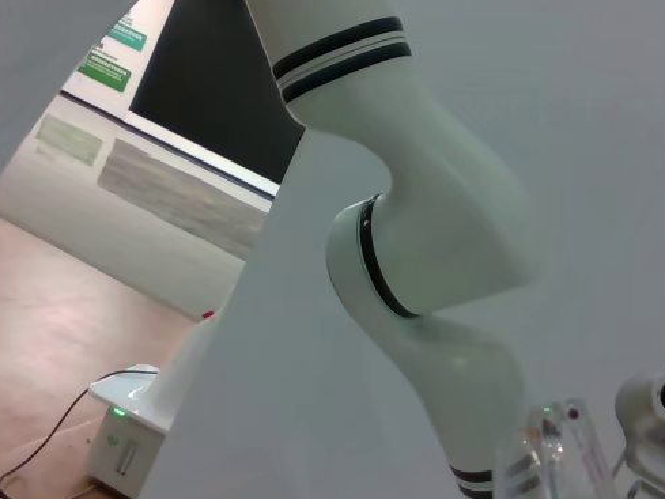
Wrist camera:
the surface at 543,306 or the surface at 282,75 farther away: The surface at 543,306.
the surface at 151,414 distance from lens: 207 centimetres.
the surface at 528,49 camera depth: 73 centimetres.
viewer distance to the surface at 98,449: 213 centimetres.
depth gap the surface at 178,365 vs the surface at 401,422: 134 centimetres.
